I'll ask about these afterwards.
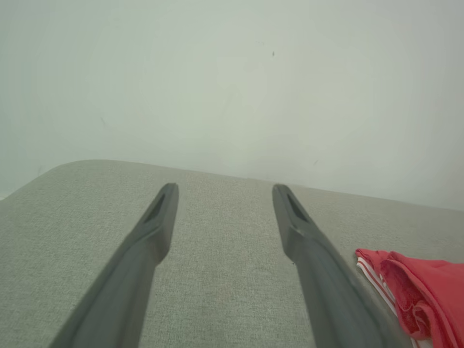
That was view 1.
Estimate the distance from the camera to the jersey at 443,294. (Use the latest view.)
23.0 cm
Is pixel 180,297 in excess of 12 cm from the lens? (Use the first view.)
yes
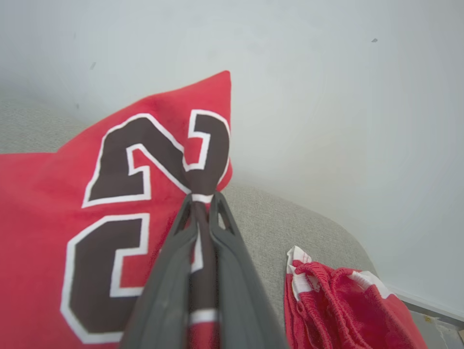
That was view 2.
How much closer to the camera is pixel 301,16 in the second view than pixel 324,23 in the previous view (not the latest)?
20.6 cm
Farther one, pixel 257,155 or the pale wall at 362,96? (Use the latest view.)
pixel 257,155
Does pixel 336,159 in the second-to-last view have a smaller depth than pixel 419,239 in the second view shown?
no
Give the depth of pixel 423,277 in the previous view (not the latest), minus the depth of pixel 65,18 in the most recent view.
-11.6 cm
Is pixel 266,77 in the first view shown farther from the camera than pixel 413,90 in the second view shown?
yes
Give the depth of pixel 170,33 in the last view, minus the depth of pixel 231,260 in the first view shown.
10.2 cm
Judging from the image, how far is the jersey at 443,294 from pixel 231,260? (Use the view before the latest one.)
21.6 cm
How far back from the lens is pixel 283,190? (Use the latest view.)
52.0 cm
